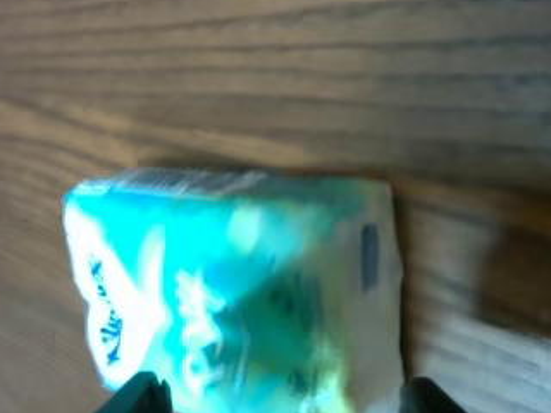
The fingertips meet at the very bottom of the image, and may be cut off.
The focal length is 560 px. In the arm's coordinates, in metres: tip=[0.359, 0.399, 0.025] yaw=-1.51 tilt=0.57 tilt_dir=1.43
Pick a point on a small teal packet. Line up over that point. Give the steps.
Small teal packet: at (236, 264)
Spot straight below the gripper: (313, 387)
Error right in the image ≈ -0.016 m
Error up in the image ≈ 0.020 m
Image right, in the arm's axes = (cos(yaw), sin(yaw)) = (cos(-1.51), sin(-1.51)) = (0.061, -0.998)
Image up, in the arm's axes = (-sin(yaw), cos(yaw)) = (0.998, 0.061)
Move = error right * image right + error up * image up = -0.016 * (0.061, -0.998) + 0.020 * (0.998, 0.061) = (0.019, 0.017) m
Goal = tip + move = (0.359, 0.399) + (0.019, 0.017) = (0.378, 0.416) m
Distance to move = sqrt(0.019^2 + 0.017^2) = 0.025 m
Lined up to begin with (within 0.02 m)? 0.025 >= 0.02, so no
